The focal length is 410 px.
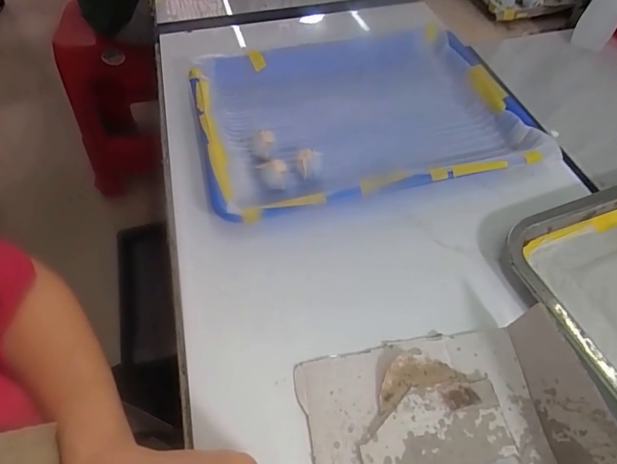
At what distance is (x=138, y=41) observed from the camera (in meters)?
1.04

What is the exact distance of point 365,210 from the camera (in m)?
0.38

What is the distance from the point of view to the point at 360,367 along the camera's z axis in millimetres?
302

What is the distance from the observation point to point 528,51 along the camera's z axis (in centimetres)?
54.7

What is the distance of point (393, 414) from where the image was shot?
280mm

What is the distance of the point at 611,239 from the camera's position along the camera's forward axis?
0.37 metres

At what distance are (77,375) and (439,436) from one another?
0.787 ft

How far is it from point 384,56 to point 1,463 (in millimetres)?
496

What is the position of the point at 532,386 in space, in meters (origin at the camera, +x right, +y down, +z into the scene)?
(0.155, 0.107, 0.287)

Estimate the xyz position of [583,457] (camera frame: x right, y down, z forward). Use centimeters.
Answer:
(16.7, 13.7, 25.1)

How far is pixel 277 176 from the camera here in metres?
0.39

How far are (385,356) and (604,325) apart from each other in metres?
0.18

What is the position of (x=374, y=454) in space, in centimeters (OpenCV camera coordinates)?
(4.2, 14.4, 26.6)

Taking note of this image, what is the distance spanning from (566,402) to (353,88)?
0.37 meters

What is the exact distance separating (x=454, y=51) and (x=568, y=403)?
41.8 centimetres

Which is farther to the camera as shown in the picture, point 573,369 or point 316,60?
point 316,60

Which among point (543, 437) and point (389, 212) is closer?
point (543, 437)

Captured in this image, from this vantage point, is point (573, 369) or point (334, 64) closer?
point (573, 369)

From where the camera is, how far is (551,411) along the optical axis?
0.27m

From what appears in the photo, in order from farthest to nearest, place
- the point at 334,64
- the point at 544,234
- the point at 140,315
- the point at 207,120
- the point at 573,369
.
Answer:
the point at 140,315 > the point at 334,64 > the point at 207,120 > the point at 544,234 > the point at 573,369

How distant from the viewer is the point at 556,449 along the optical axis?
0.882ft

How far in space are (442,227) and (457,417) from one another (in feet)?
0.53

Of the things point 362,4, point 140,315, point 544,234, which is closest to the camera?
point 544,234
